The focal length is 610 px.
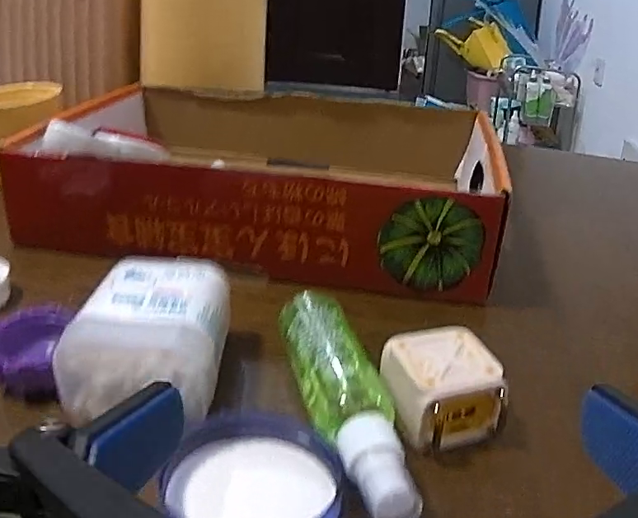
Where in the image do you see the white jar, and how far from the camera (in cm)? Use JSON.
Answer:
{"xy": [152, 334], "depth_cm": 23.8}

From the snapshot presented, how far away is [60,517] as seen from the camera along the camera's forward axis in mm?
72

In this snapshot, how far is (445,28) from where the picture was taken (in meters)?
2.806

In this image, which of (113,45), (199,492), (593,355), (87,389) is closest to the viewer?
(199,492)

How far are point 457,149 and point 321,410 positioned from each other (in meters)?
0.356

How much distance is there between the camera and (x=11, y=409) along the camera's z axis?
24.9 cm

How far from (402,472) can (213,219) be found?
20.2cm

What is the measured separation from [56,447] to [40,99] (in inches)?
21.35

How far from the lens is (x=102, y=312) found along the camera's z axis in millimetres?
247

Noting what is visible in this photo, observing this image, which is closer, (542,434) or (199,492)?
(199,492)

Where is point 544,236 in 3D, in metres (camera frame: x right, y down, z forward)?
(0.174, -0.017, 0.453)

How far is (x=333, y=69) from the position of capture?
4736mm

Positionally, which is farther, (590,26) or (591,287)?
(590,26)

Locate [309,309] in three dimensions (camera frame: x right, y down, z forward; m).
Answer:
(-0.005, 0.023, 0.285)

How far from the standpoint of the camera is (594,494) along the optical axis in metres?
0.216

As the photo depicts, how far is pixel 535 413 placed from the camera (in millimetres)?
265

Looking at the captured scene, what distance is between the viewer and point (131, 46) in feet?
2.026

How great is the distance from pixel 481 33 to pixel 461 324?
2.550 m
